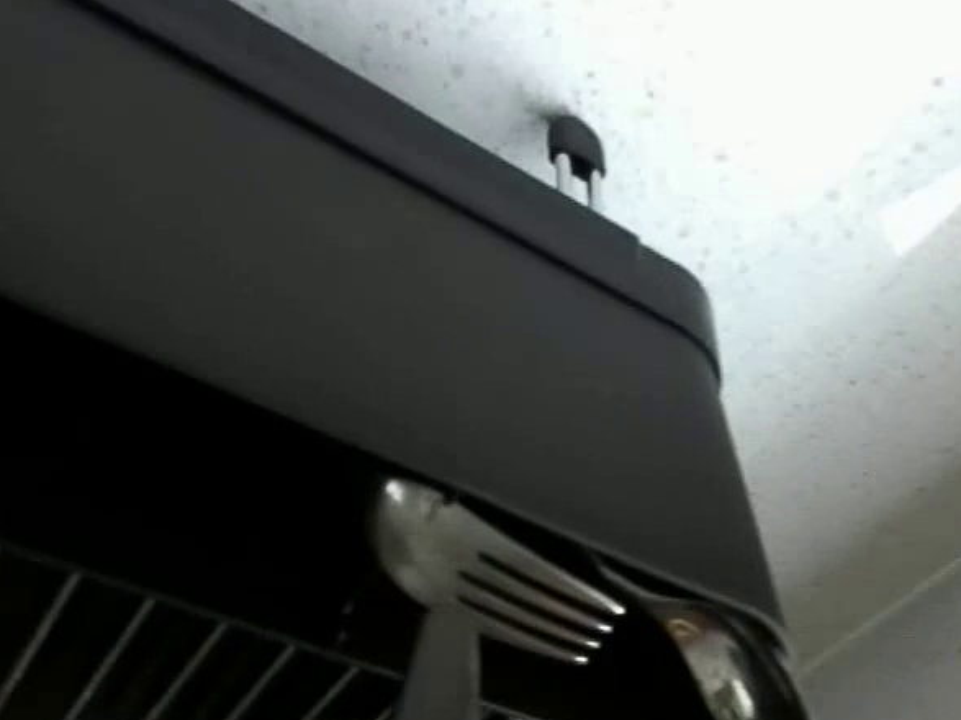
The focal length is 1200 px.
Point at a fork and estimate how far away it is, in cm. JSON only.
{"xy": [513, 588], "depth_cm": 24.4}
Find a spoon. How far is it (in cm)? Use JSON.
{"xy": [744, 694], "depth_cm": 27.5}
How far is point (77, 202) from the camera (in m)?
0.22
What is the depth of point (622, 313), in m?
0.32
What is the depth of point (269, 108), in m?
0.28
